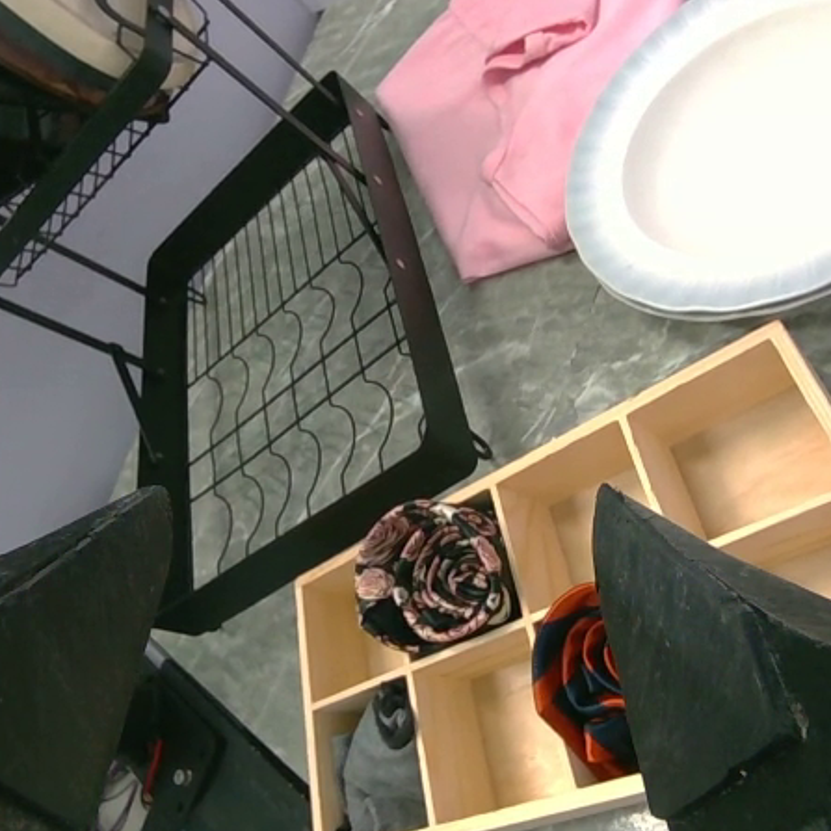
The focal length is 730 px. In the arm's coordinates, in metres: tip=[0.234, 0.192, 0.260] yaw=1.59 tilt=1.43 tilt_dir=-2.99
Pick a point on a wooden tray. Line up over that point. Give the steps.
Wooden tray: at (737, 447)
Spot straight below the gripper: (776, 667)
Offset right in the image ≈ 0.005 m (measured in the arm's xy plane; from this camera angle, the point appears left of the landing spot)
Offset up in the image ≈ 0.102 m
Image right, in the arm's axes = (cos(yaw), sin(yaw)) = (cos(1.59), sin(1.59)) = (-0.019, 1.000)
Image up, in the arm's axes = (-sin(yaw), cos(yaw)) = (-1.000, -0.019)
Move = offset right * image right + offset up * image up = 0.005 * (-0.019, 1.000) + 0.102 * (-1.000, -0.019) = (-0.102, 0.003) m
New position = tip + move = (0.234, 0.192) + (-0.102, 0.003) = (0.132, 0.195) m
Length of the move = sqrt((-0.102)^2 + 0.003^2) = 0.102 m
Lined up already (within 0.02 m)? 0.102 >= 0.02, so no
